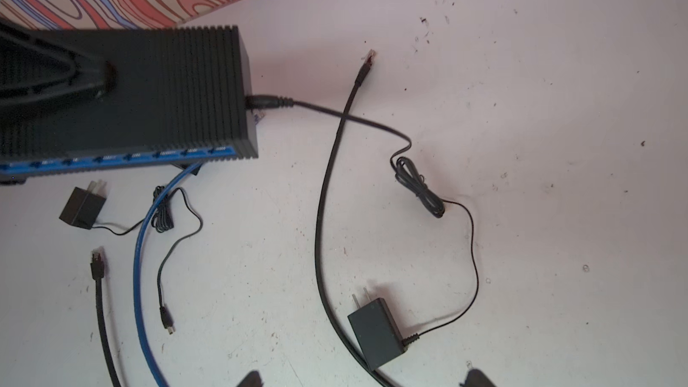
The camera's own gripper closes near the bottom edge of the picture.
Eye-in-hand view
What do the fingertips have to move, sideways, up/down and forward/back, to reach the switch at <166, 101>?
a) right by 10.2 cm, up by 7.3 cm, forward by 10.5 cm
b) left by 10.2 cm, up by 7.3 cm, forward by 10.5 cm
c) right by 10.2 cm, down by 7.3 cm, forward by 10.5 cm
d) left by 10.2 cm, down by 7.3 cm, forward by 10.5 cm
b
